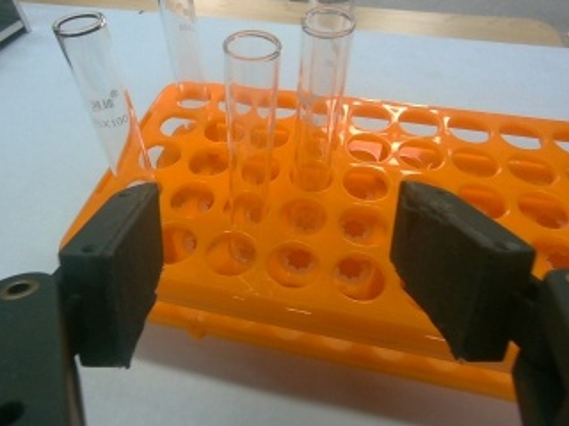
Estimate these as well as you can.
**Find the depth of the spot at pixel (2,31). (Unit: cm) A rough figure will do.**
Depth: 32cm.

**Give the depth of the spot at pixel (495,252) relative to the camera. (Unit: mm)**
Close to 72mm.

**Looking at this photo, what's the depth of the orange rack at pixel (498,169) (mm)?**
I'd estimate 171mm.

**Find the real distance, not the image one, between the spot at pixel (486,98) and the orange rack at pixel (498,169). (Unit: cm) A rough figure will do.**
That's roughly 14cm.

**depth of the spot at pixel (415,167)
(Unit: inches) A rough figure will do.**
I'd say 7in.

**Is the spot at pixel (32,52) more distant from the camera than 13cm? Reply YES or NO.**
YES

